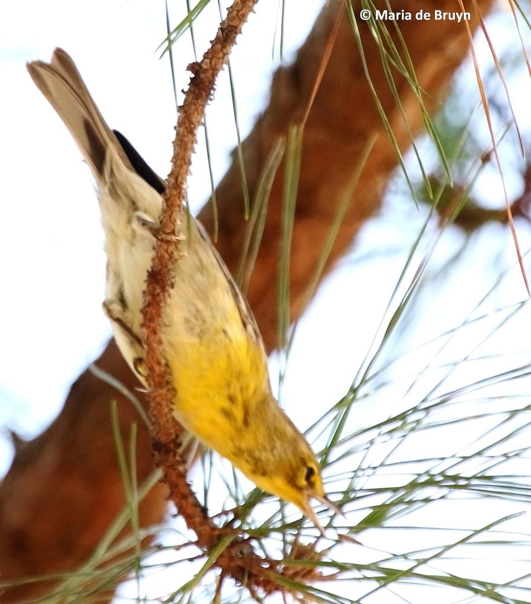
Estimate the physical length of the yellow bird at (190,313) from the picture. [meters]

0.132

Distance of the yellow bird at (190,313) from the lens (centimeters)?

28.2

